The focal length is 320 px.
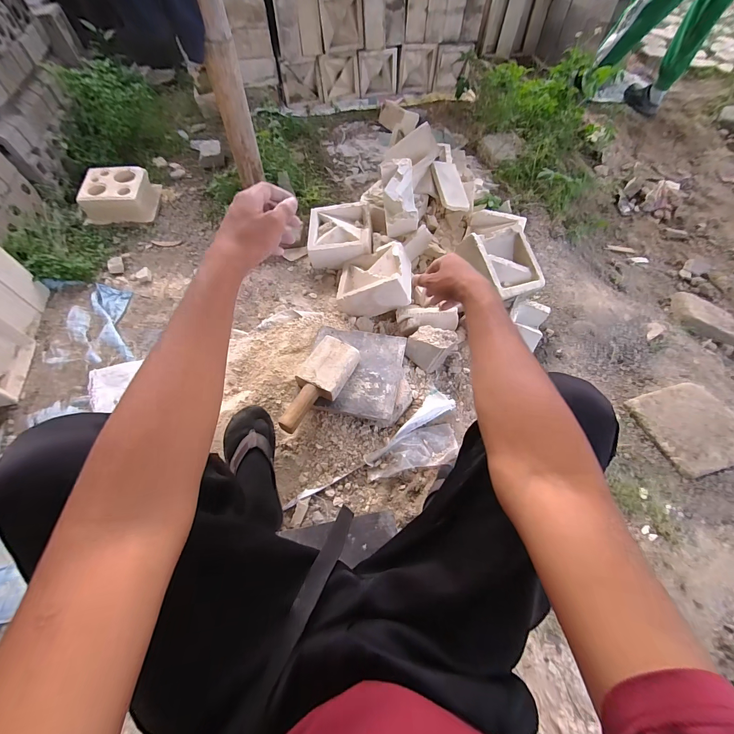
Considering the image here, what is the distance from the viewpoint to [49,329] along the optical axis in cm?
96.3

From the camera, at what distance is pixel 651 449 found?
2.452ft

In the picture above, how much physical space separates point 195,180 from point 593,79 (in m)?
1.707

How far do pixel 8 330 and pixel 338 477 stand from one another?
96.8cm

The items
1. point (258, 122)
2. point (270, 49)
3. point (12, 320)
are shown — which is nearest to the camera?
point (12, 320)

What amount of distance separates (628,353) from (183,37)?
1.458 meters

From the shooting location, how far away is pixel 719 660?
575 millimetres

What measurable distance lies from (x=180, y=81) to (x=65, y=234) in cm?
132.8

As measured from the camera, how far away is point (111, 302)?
101.8cm

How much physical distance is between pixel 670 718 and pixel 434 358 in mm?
731

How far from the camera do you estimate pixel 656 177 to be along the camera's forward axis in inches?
64.04

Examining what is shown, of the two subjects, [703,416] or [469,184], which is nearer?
[703,416]

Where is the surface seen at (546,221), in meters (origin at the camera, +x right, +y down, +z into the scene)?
(0.667, -0.539, 1.186)

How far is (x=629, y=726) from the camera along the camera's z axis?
0.165 m

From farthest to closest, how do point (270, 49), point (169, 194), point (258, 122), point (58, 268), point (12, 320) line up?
1. point (270, 49)
2. point (169, 194)
3. point (258, 122)
4. point (58, 268)
5. point (12, 320)

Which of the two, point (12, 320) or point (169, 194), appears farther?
point (169, 194)

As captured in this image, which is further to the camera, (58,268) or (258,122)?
(258,122)

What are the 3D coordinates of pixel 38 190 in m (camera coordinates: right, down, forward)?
(-1.193, -0.643, 1.163)

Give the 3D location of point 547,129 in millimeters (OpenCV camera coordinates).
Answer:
(773, -1016, 1370)

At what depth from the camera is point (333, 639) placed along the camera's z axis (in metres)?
0.309

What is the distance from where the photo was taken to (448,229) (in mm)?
1163

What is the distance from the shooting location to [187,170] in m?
1.469

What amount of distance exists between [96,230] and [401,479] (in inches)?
57.09
